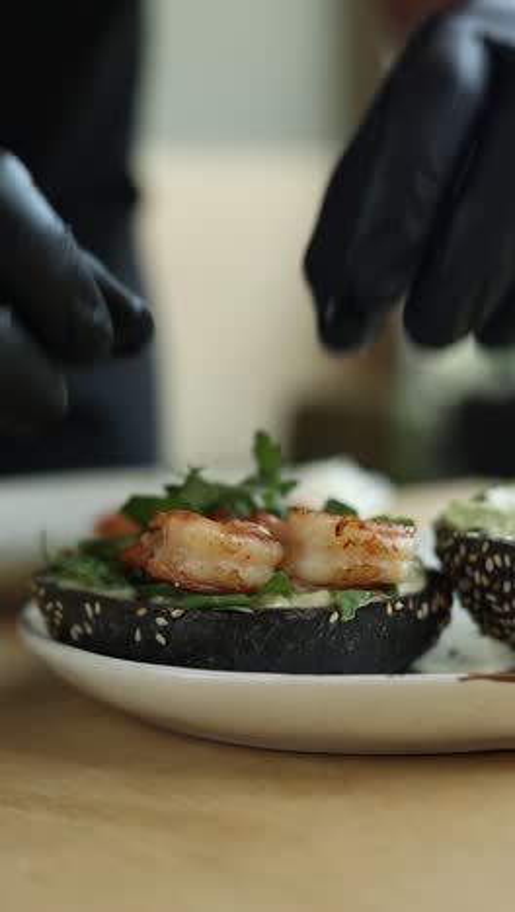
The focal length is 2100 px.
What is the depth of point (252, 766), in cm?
52.5
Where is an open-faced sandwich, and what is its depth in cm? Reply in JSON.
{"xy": [244, 581], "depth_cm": 54.0}
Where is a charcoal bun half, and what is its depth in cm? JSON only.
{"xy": [252, 634], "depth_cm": 53.1}
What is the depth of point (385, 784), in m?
0.509
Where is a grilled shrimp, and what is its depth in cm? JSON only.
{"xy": [205, 552], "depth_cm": 54.1}
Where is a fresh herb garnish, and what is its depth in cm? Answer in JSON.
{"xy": [223, 494], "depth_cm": 58.7}
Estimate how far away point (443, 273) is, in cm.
63.4
